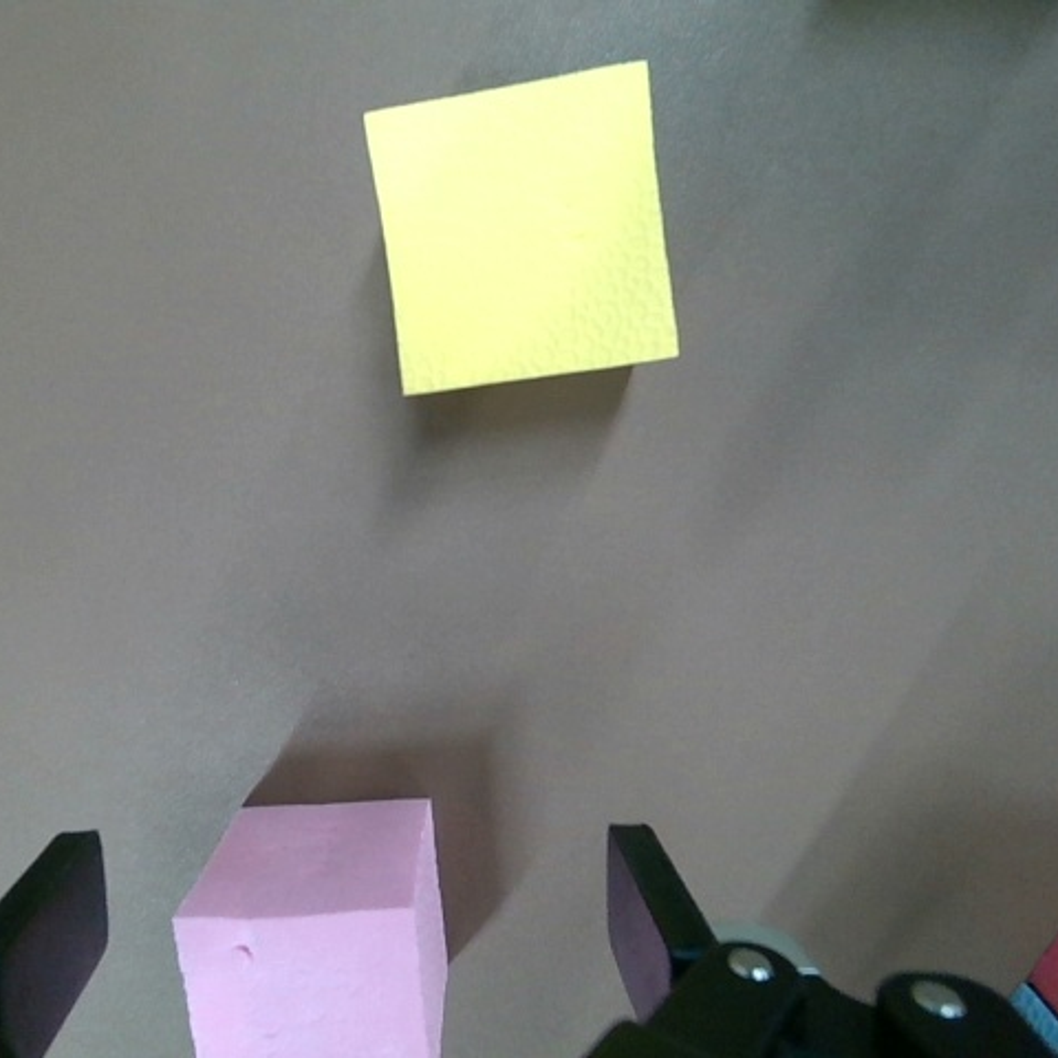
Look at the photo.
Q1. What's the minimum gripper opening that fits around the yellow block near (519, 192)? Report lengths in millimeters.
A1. About 57 millimeters across.

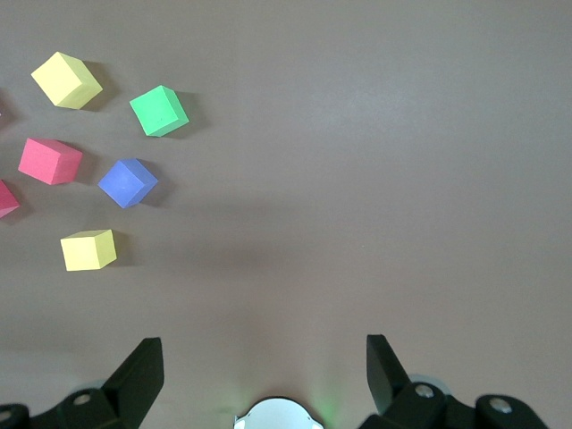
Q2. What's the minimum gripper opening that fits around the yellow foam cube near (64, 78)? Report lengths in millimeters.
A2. About 79 millimeters across.

